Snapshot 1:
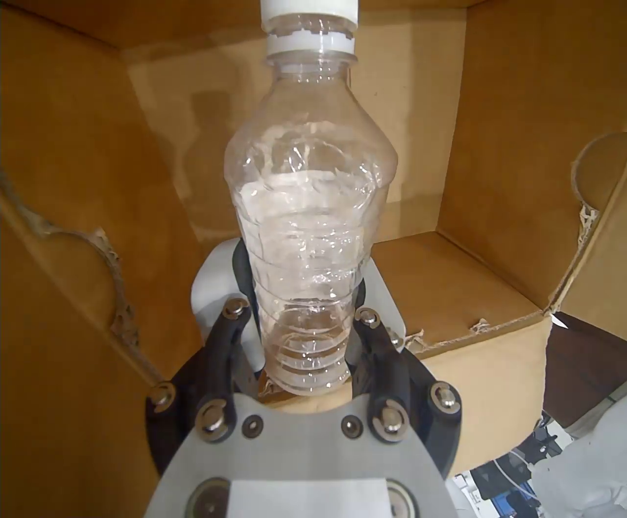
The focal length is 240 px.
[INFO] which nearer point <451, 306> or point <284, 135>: point <284, 135>
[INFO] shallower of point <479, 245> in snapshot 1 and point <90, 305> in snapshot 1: point <90, 305> in snapshot 1
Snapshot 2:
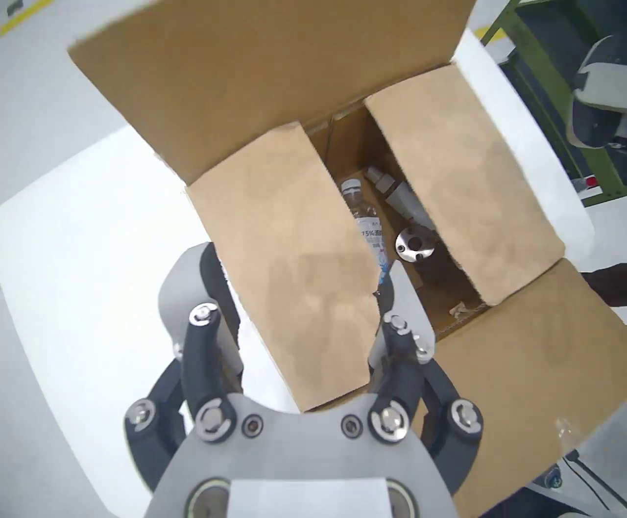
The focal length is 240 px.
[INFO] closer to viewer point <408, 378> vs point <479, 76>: point <408, 378>
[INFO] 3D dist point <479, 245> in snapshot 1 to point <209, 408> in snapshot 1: 27.9 cm
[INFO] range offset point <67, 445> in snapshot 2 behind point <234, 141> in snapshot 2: 13.4 cm
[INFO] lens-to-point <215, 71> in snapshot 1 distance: 17.7 cm
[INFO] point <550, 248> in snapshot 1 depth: 16.9 cm
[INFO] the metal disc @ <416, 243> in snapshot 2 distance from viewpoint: 35.0 cm
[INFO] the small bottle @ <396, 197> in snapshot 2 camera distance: 34.6 cm
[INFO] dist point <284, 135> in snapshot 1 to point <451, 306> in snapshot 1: 20.2 cm
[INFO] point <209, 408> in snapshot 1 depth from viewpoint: 6.1 cm
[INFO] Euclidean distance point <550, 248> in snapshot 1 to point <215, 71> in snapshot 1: 29.7 cm
